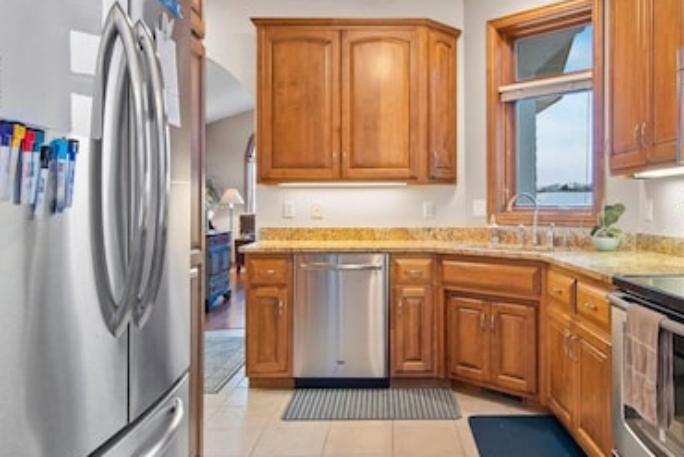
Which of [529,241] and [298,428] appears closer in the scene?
[298,428]

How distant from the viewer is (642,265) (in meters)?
2.27

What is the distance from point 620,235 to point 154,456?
2546 millimetres

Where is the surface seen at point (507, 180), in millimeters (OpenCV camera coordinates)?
(1157, -334, 3755)

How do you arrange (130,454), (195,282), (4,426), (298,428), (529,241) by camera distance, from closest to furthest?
(4,426) → (130,454) → (195,282) → (298,428) → (529,241)

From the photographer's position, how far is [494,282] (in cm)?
314

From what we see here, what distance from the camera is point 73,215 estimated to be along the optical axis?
1.04 metres

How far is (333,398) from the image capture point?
341 centimetres

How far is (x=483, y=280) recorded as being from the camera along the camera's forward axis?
320cm

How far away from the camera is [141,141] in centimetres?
119

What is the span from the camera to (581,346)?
2.38 meters

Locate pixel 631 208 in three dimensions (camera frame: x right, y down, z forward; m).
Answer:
(1.65, -0.11, 3.00)

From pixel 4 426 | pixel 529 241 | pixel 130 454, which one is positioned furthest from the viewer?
pixel 529 241

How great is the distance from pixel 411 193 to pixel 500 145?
2.34 ft

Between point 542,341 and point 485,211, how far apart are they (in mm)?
1175

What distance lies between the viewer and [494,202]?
3785 millimetres

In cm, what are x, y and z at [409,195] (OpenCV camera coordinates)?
(50, -24, 400)

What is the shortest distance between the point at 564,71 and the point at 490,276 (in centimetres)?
143

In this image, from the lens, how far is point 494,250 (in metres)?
3.14

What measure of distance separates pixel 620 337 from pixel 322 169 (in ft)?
7.69

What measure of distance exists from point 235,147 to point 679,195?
9.38 metres

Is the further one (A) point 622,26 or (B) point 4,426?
(A) point 622,26

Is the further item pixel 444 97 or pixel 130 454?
pixel 444 97
